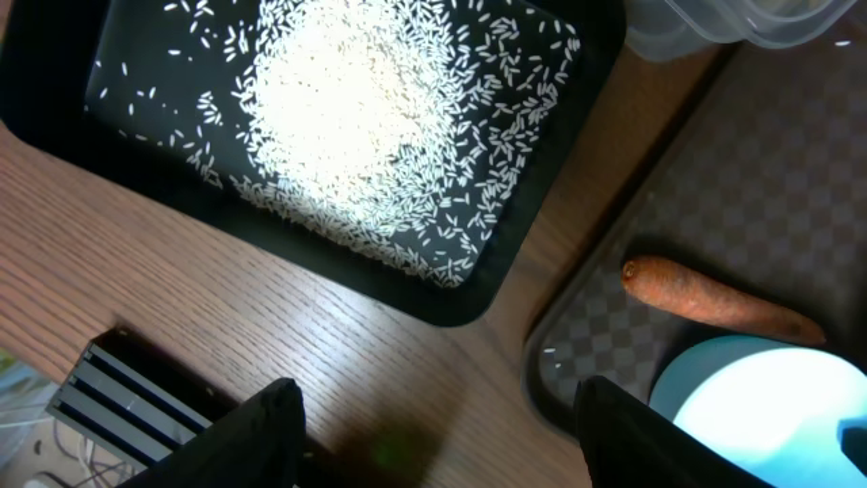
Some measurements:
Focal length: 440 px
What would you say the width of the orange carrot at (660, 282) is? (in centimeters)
2.3 centimeters.
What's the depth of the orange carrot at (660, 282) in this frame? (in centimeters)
23.9 centimeters.
